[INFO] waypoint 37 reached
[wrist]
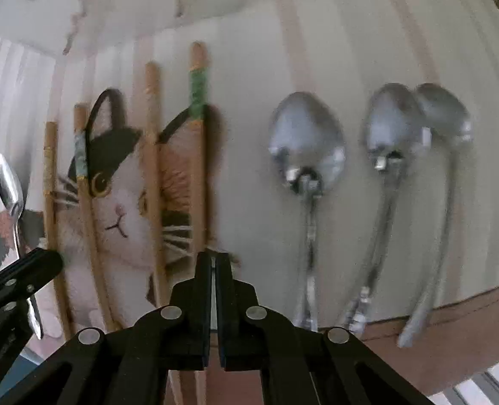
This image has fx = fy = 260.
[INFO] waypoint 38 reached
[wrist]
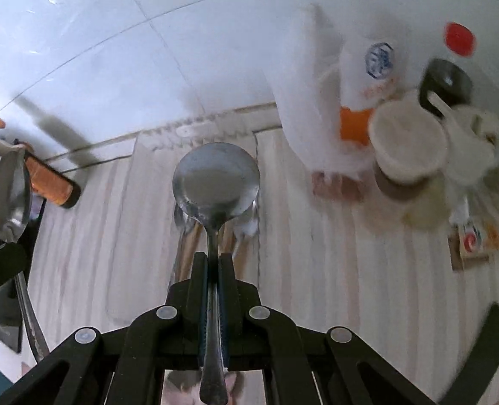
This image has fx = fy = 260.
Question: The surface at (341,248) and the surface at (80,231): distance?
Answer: Somewhere around 451 millimetres.

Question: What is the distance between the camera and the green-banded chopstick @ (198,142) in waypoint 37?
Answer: Around 135 millimetres.

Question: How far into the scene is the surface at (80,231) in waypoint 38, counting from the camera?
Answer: Somewhere near 428 millimetres.

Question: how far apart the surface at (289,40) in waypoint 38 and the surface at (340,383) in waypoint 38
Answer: Straight line: 313 millimetres.

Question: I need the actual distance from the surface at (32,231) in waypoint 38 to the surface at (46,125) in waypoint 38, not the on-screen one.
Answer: About 270 millimetres.

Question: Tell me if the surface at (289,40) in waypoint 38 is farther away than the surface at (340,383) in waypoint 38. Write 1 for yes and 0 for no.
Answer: 1

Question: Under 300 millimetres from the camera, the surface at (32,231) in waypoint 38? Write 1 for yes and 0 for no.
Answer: 0

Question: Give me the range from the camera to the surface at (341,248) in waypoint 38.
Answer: That's 318 millimetres.

